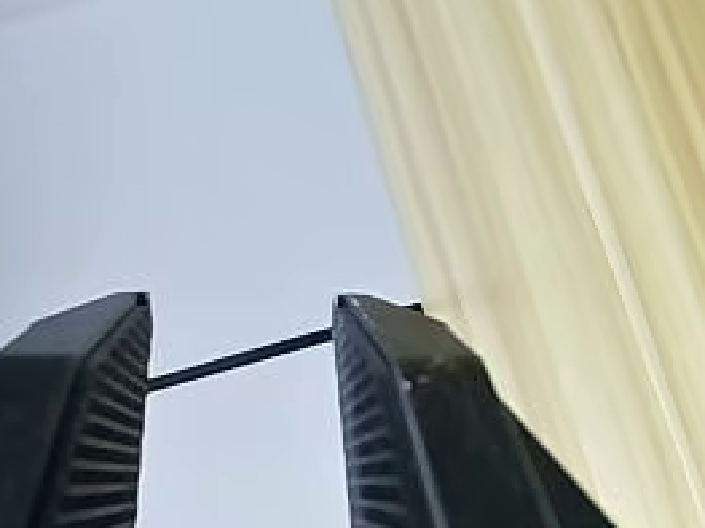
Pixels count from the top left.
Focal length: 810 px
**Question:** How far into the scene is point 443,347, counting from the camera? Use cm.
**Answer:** 7.5 centimeters

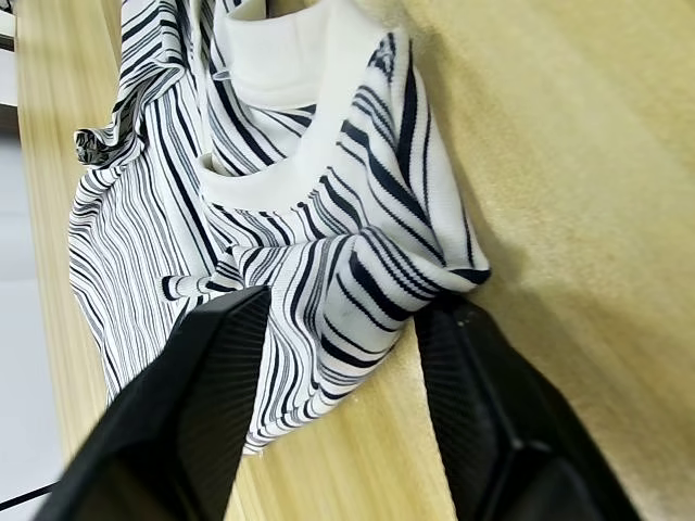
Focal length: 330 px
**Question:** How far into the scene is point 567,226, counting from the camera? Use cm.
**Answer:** 7.6 centimeters

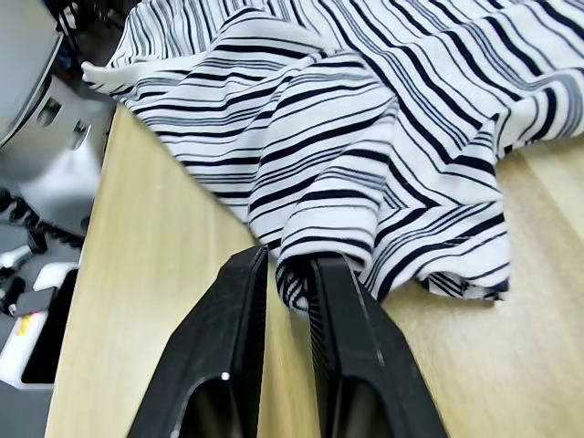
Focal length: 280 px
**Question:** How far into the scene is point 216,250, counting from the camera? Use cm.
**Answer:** 13.6 centimeters

